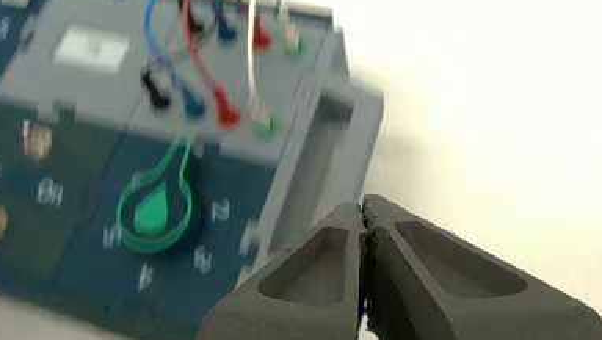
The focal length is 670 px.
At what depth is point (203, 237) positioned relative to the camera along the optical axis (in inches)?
14.39

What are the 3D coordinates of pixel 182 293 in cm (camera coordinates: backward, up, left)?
(-35.6, -6.3, 6.1)

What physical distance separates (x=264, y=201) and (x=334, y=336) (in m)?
0.287

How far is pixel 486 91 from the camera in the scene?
0.475 m

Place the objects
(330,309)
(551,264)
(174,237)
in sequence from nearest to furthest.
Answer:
(330,309) → (174,237) → (551,264)

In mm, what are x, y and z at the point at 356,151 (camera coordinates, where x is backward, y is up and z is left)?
(-390, 12, -33)

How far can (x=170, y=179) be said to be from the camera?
1.238 ft

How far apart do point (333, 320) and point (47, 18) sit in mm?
419

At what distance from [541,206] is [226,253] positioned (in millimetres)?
212

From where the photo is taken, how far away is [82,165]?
1.296ft

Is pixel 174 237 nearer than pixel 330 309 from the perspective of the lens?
No

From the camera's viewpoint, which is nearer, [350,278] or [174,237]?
[350,278]

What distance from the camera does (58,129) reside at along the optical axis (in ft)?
1.336

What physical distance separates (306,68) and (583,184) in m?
0.202

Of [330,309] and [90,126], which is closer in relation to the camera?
[330,309]

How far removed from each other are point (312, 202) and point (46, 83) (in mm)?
188

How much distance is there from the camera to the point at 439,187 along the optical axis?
1.481 feet

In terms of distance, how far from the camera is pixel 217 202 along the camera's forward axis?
1.217 feet

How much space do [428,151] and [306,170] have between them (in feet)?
0.395

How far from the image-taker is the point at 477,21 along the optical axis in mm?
501

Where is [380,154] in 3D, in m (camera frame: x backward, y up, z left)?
(-0.467, 0.012, -0.056)

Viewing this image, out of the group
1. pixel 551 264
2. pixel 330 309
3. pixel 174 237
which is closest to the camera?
pixel 330 309

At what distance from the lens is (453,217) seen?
1.450 ft
